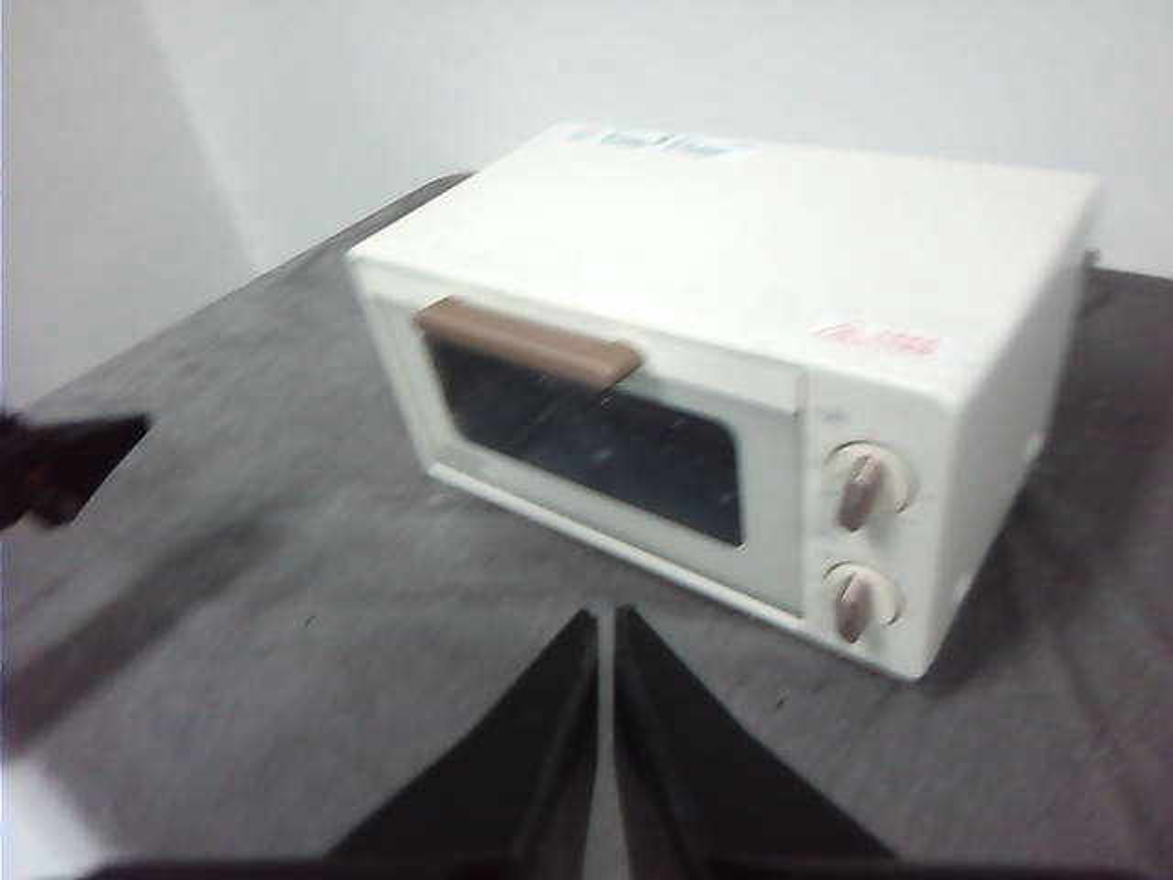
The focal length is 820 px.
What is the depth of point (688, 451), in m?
0.431
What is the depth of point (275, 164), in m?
1.458
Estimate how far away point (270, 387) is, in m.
0.787
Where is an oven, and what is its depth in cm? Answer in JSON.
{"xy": [735, 349], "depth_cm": 36.3}
